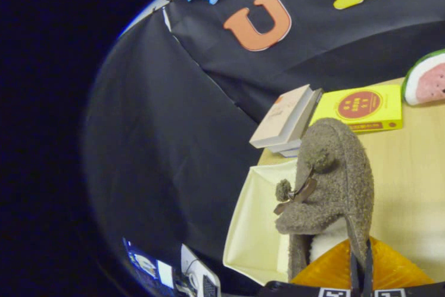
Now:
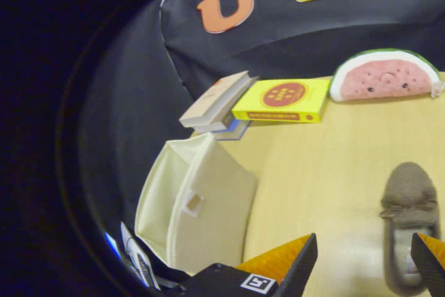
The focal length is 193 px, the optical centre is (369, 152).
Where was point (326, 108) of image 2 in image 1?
[405, 113]
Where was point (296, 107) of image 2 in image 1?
[376, 116]
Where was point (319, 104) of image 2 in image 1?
[399, 111]
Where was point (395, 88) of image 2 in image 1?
out of view
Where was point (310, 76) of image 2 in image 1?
[373, 82]
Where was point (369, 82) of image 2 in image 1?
[442, 84]
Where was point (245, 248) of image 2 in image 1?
hidden
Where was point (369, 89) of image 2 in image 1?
[443, 90]
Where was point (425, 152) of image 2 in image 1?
out of view
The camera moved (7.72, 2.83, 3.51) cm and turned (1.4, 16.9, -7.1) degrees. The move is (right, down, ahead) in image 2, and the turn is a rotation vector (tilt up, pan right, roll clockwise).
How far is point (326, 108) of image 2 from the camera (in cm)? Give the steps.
Match in image 1: (405, 113)
Lens distortion: too large to triangulate
Depth by eye ≈ 52.4 cm
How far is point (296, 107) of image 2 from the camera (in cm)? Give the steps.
Match in image 1: (376, 116)
Lens distortion: too large to triangulate
Depth by eye ≈ 46.0 cm
